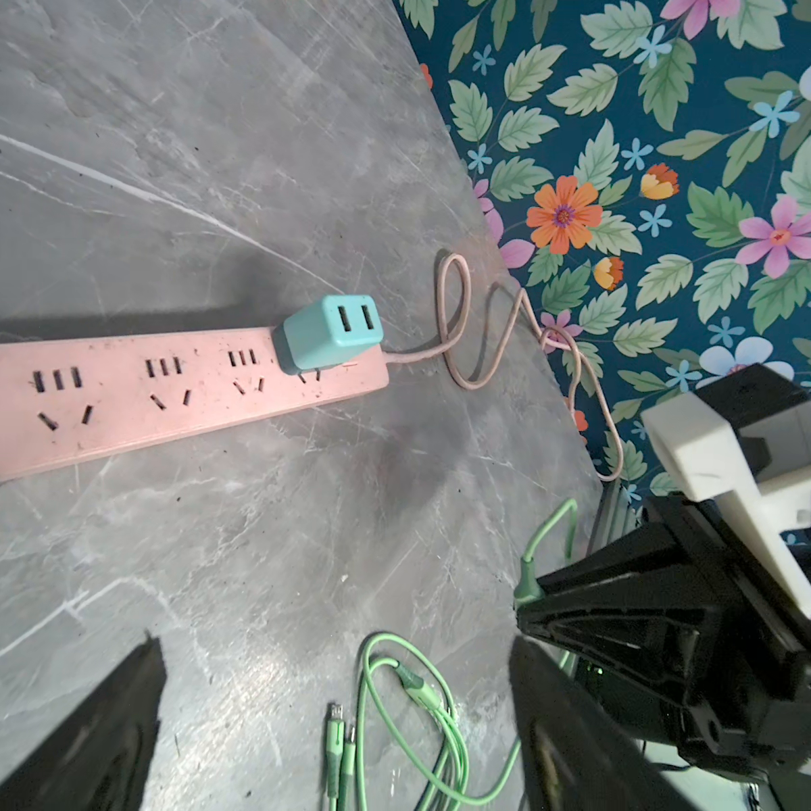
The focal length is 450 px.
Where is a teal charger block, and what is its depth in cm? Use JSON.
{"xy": [334, 330], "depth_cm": 22.0}
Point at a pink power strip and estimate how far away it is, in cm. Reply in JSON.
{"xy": [59, 403], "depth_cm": 17.2}
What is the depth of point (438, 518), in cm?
36.2
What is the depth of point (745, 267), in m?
0.51
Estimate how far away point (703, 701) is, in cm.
18.7
